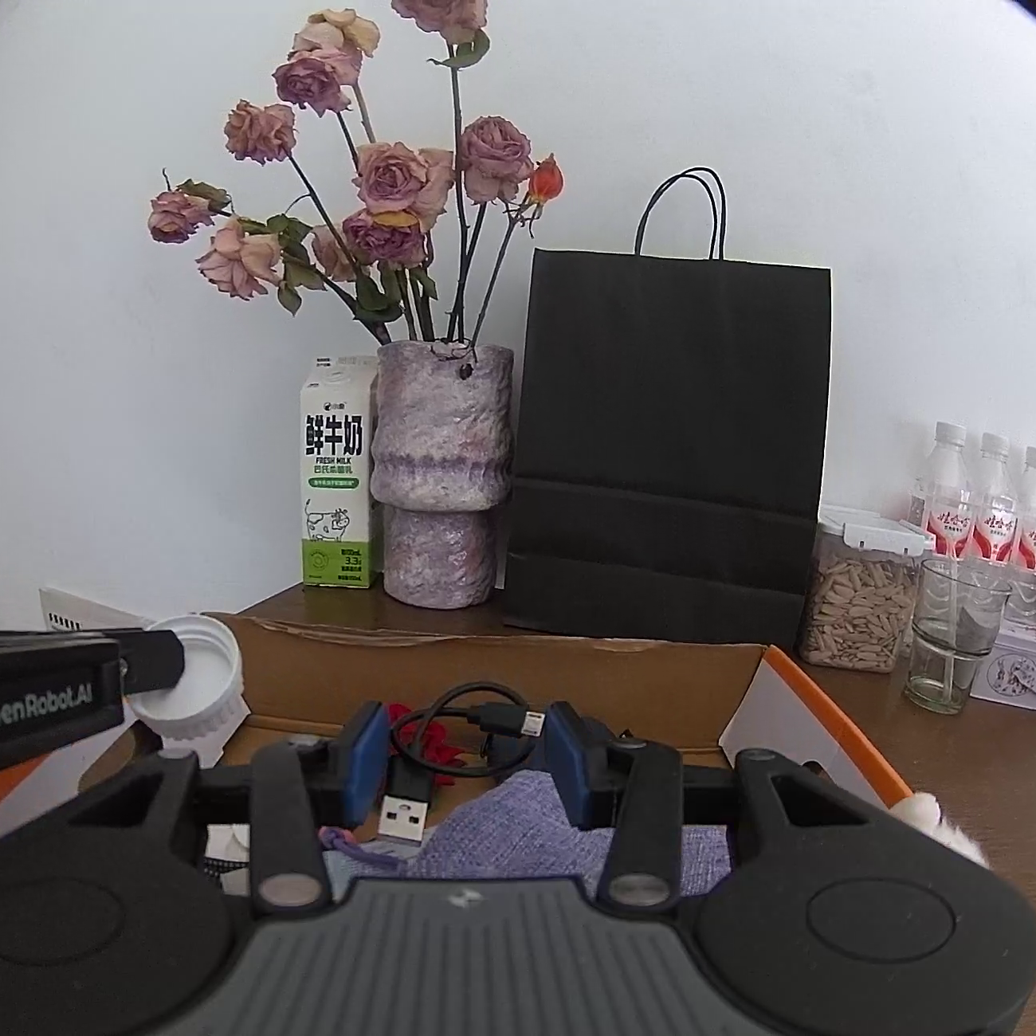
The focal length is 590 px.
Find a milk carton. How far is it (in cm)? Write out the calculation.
Pixel: (339, 530)
Opposite edges: (337, 358), (340, 585)
Apparent span = sqrt((340 - 337)^2 + (585 - 358)^2) = 227 px
True span: about 23.1 cm
Distance = focal length * true span / apparent span = 590 * 23.1 / 227 = 60.0 cm
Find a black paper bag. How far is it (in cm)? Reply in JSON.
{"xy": [676, 382], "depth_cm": 43.0}
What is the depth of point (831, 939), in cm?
4.2
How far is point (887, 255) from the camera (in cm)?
40.5
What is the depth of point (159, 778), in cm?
7.8
